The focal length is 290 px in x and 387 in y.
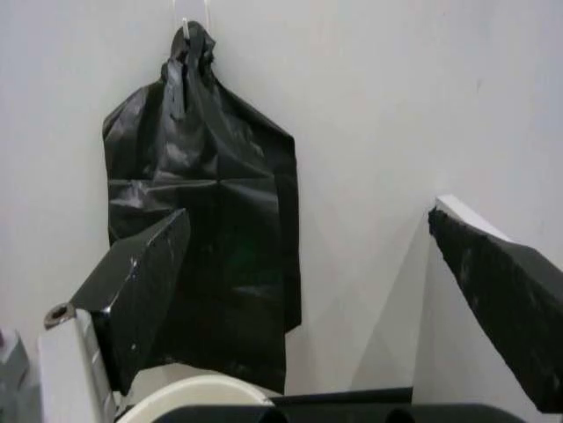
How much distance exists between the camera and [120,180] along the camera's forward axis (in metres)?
0.44

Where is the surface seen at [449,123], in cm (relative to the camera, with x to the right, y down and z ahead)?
(27.6, -10.9, 45.4)

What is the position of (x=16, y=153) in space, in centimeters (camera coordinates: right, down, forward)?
(-43.8, -7.6, 47.3)

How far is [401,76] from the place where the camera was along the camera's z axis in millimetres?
436

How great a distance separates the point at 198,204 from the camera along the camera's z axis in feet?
1.34

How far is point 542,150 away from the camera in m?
0.46

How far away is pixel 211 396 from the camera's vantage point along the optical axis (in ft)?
1.25

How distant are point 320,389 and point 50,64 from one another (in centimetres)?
64.9

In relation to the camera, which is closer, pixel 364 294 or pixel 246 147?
pixel 246 147

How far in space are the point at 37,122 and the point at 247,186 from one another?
369 mm

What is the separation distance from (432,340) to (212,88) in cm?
49.4

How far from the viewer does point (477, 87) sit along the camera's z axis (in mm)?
440

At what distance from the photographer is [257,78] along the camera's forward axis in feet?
1.44

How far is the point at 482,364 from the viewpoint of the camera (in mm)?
381

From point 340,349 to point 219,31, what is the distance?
18.96 inches

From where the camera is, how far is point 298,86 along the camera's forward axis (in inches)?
17.34

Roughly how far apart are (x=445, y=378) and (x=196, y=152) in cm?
48.0

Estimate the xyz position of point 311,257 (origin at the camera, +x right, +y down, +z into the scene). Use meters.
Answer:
(0.061, 0.059, 0.517)

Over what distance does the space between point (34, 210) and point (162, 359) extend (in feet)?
0.98
